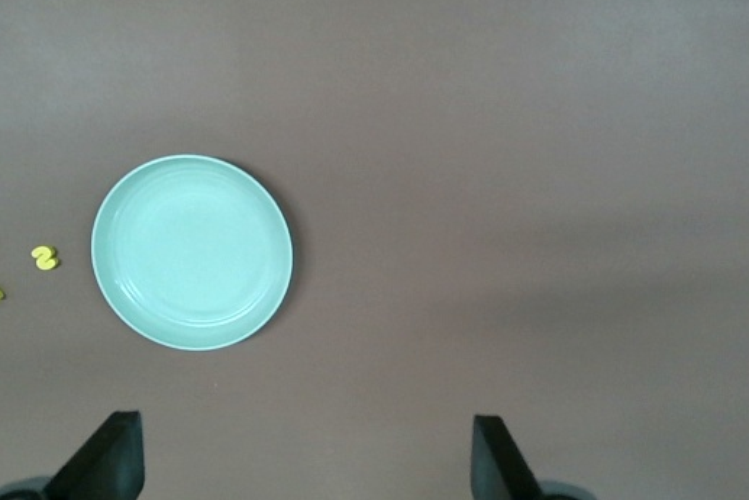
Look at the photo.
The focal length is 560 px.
Q: Please report the left/right offset of the round mint-green plate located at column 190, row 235 from the gripper.
1) right by 148 mm 2) left by 148 mm
A: 2
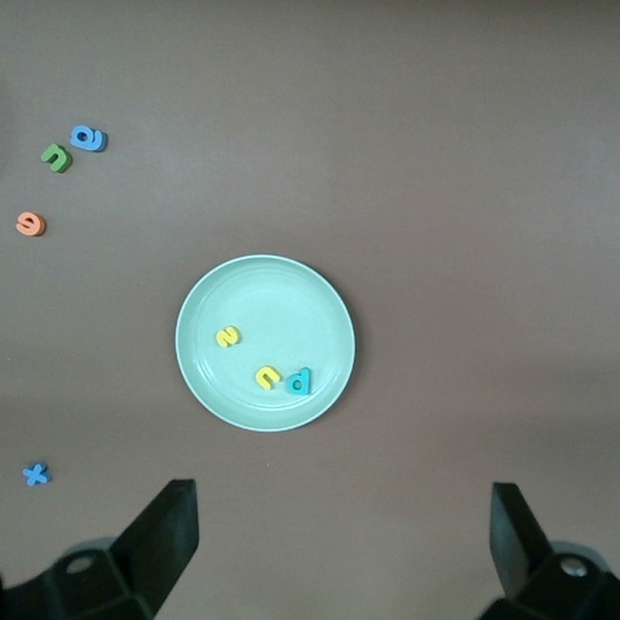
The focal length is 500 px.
Q: Please report the left/right offset of the round mint-green plate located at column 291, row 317 from the gripper.
1) left by 88 mm 2) right by 88 mm
A: 1
